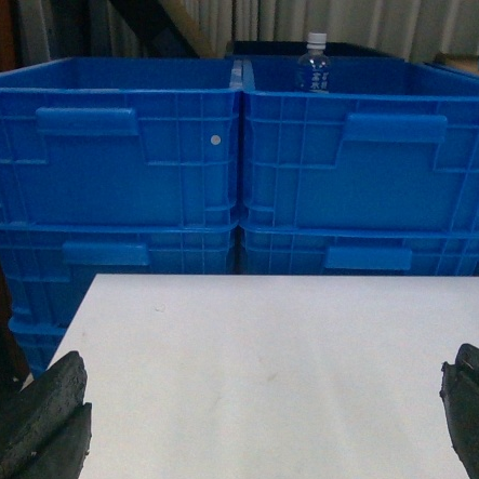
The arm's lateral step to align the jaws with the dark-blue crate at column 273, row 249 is 4.5 centimetres to the right.
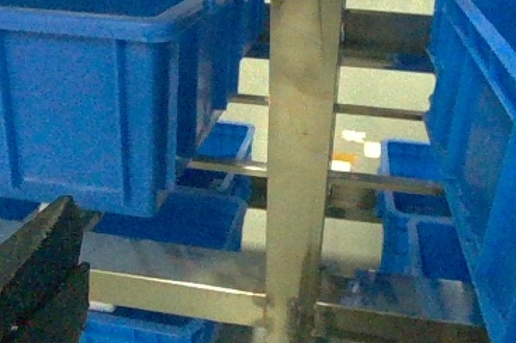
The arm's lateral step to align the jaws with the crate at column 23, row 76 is 20.3 centimetres to the left.
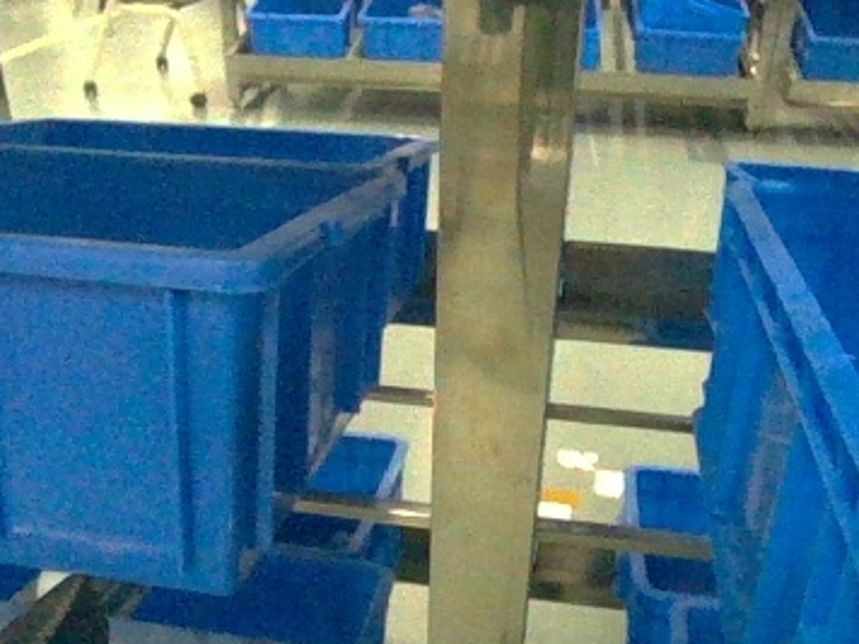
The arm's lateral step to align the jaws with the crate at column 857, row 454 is 11.6 centimetres to the right.
